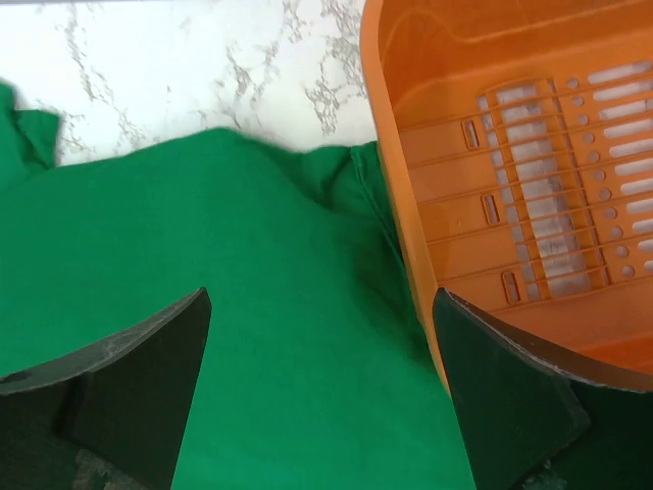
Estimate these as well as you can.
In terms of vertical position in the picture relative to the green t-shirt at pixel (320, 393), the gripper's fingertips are further up.
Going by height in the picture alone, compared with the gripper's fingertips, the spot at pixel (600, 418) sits lower.
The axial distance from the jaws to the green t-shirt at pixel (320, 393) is 4 centimeters.
